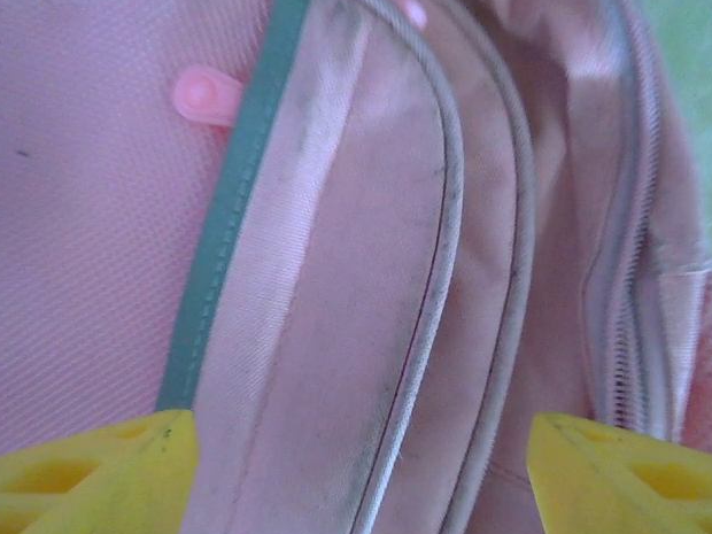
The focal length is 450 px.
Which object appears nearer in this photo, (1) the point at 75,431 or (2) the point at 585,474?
(2) the point at 585,474

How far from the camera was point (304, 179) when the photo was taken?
0.107 meters

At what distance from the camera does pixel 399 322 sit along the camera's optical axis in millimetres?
106

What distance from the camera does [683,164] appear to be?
0.333 ft

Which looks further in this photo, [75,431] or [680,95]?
[680,95]

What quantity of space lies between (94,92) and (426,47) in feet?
0.260

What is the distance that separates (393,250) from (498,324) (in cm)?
3.3

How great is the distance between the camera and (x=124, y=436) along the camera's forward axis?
0.078m

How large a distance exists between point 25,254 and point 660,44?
20.8cm

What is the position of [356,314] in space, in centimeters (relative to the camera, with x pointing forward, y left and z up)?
(10.8, 0.0, -1.1)

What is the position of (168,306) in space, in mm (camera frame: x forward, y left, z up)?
(109, 46, -9)

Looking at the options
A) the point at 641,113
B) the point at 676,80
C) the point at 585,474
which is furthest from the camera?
the point at 676,80

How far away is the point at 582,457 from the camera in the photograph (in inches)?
2.85

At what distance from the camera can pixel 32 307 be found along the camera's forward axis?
10.8 cm

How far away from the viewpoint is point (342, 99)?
0.105 m

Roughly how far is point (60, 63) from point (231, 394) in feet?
0.291

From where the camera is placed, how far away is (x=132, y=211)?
10.8 cm

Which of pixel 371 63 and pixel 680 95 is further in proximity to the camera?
pixel 680 95

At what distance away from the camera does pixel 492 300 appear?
11.2cm

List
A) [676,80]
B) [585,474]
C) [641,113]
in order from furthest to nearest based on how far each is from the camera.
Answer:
[676,80], [641,113], [585,474]

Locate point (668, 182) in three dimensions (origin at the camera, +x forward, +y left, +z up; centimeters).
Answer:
(10.2, -7.1, 1.9)

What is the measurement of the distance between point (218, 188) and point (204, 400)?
0.050 m

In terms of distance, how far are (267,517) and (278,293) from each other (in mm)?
55
